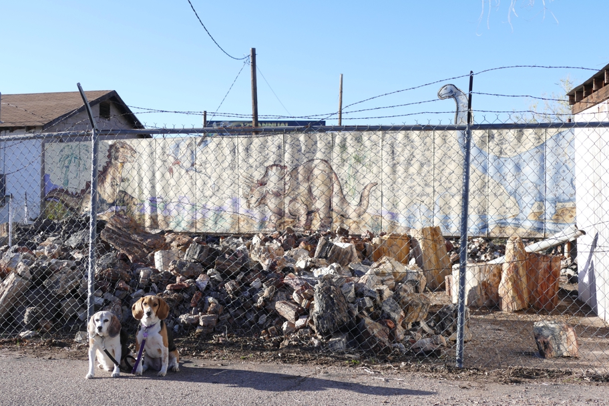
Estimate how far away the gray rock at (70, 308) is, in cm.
532.0
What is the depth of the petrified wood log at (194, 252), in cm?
629.3
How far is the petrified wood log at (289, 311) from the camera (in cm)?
516.8
